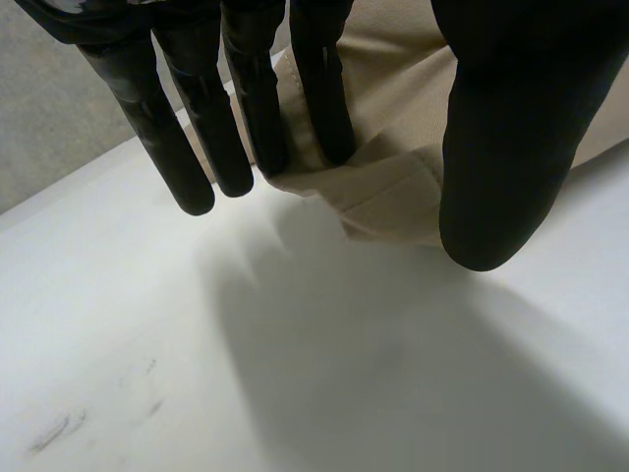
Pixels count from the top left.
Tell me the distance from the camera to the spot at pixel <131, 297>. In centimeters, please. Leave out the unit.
22.4

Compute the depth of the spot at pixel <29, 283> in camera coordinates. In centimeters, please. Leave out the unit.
31.0

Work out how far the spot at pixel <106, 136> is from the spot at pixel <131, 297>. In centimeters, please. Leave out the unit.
50.5

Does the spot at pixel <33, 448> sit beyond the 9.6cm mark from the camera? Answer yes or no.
Yes.

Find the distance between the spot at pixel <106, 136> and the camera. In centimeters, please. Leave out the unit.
62.4

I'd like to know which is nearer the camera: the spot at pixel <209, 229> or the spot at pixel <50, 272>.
spot at pixel <209, 229>

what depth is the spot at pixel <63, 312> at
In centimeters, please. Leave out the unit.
24.6

